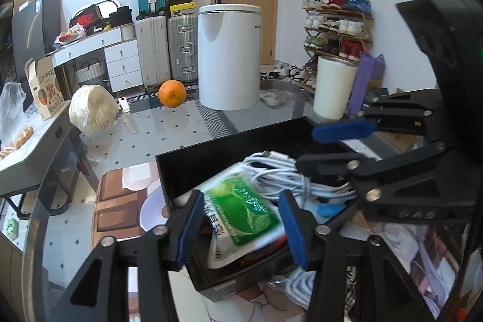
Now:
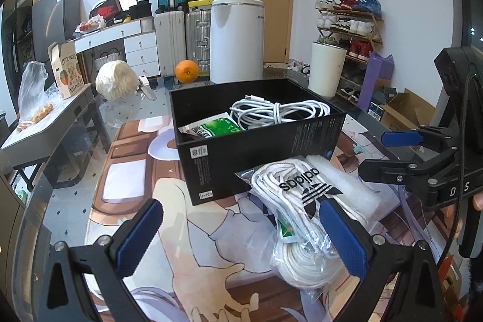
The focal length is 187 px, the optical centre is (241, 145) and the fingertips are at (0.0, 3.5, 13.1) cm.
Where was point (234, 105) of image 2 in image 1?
[246, 161]
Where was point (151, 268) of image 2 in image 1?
out of view
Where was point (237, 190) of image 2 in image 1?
[260, 278]
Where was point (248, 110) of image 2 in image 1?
[267, 170]
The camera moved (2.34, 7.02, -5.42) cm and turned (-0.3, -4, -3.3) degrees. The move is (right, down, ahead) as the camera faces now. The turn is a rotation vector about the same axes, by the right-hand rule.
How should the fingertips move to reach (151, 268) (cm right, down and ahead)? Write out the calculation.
Same point in image 1: out of view, so can't triangulate
Depth: about 11.5 cm
Right of the camera: about -7.3 cm
Down from the camera: about 10.1 cm
From the fingertips = (right, down, depth) - fingertips = (-7.3, 10.1, 11.5) - (0.0, 3.5, 13.1) = (-7.3, 6.6, -1.6) cm
Between the fingers? no
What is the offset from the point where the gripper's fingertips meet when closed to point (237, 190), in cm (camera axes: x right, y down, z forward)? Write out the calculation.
Same point in image 1: (260, 278)
Lens distortion: too large to triangulate
Depth: about 18.1 cm
Right of the camera = (x - centre x) * depth / focal length = (237 - 241) * 18.1 / 187 = -0.4 cm
Down from the camera = (y - centre y) * depth / focal length = (190 - 145) * 18.1 / 187 = 4.4 cm
From the fingertips = (right, down, depth) - fingertips = (-0.4, 4.4, 18.1) - (0.0, 3.5, 13.1) = (-0.4, 0.9, 5.0) cm
Between the fingers? no
